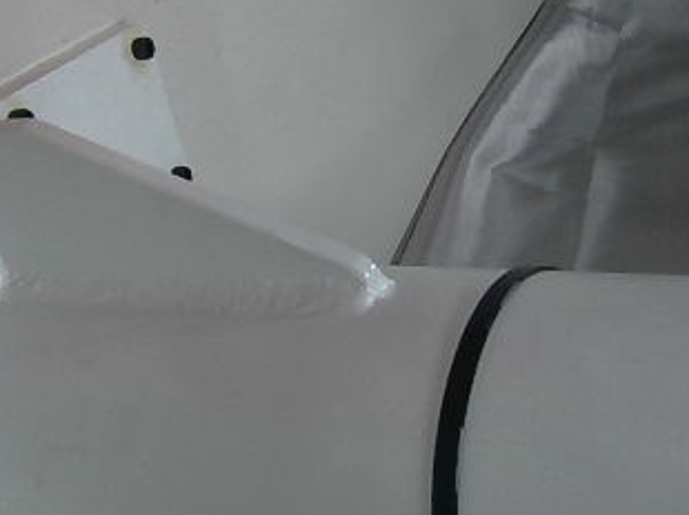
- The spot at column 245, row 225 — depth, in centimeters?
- 32.2 centimeters.
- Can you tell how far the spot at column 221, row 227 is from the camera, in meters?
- 0.325 meters.
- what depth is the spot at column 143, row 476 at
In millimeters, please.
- 318 millimeters.
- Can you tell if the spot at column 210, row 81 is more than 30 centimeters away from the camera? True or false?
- True.
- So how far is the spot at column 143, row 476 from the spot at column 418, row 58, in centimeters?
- 48.8 centimeters.
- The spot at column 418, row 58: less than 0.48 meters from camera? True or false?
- False.
